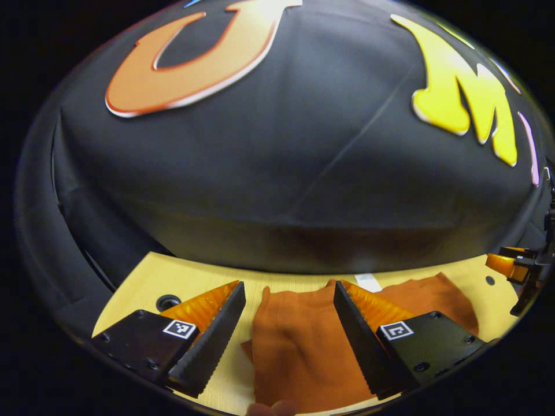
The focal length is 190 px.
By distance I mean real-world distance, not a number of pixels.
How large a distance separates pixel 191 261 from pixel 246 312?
0.613 ft

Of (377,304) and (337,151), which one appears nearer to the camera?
(377,304)

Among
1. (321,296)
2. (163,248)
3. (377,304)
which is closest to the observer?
(377,304)

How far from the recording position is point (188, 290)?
0.286m

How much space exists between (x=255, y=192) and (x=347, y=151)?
0.440 feet

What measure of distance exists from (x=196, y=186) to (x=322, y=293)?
289 mm

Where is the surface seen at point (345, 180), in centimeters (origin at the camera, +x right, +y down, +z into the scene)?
(8.7, -4.1, 22.3)

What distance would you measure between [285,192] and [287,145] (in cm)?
7.0

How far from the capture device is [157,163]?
0.234 meters

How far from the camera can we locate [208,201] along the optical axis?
0.264 metres

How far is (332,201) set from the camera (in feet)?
0.792

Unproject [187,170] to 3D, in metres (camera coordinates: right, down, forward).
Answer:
(-0.130, -0.061, 0.238)

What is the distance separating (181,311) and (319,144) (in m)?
0.226

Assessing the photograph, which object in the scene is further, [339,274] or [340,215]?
[339,274]

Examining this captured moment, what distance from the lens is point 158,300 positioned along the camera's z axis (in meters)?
0.245

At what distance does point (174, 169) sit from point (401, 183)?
1.067 feet

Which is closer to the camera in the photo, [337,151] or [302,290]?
[337,151]

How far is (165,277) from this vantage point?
0.309 meters

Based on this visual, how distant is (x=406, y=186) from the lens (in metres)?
0.213

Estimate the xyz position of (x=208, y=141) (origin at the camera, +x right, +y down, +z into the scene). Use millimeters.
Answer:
(-92, -97, 215)

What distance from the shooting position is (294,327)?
217 mm

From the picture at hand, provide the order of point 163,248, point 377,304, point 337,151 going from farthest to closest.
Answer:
point 163,248 > point 337,151 > point 377,304

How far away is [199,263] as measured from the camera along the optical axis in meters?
0.362
